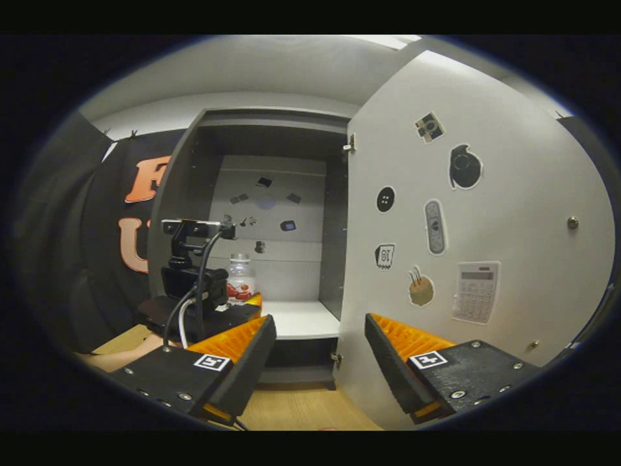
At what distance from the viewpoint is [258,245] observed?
0.390 meters

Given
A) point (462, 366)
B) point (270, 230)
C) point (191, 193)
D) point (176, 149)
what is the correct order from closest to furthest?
point (462, 366) < point (176, 149) < point (191, 193) < point (270, 230)

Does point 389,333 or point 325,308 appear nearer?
point 389,333

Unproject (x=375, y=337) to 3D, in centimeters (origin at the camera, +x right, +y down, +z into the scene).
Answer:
(3.9, 7.2, 10.5)

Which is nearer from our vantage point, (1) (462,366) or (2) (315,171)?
(1) (462,366)

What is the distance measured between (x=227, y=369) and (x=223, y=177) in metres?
0.407

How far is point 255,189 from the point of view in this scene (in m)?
0.402

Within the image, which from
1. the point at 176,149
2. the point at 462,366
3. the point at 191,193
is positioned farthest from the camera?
the point at 191,193

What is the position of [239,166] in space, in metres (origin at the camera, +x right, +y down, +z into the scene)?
(-0.150, -0.160, 0.395)

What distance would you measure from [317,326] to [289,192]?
29.5cm

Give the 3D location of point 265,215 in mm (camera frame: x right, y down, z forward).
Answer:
(-90, -40, 402)

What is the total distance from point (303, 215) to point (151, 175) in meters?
0.448

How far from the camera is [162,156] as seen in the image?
43.4cm

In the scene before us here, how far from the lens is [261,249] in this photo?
39.0 centimetres

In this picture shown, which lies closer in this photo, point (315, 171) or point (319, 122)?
point (319, 122)

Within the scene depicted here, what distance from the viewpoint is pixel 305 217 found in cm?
41.8

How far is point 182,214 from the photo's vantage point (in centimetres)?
24.1

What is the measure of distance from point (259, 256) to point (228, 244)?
68 mm

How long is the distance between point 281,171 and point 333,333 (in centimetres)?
35.8

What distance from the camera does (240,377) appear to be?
0.062m

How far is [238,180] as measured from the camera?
394mm

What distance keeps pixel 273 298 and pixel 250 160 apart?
326 millimetres

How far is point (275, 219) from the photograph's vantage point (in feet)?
1.329
